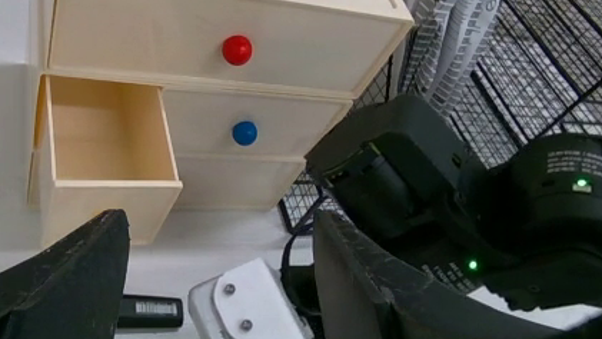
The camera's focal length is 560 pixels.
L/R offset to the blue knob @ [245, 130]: 1.2 cm right
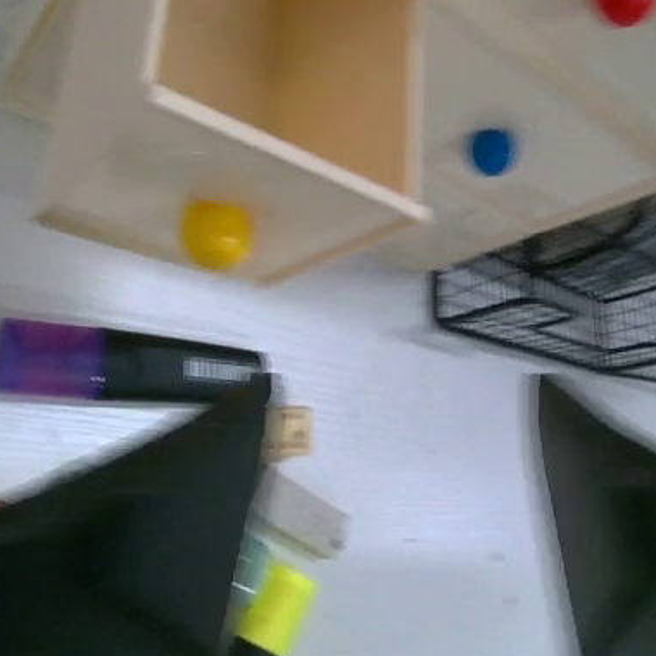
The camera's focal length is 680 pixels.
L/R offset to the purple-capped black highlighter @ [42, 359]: 12.6 cm left
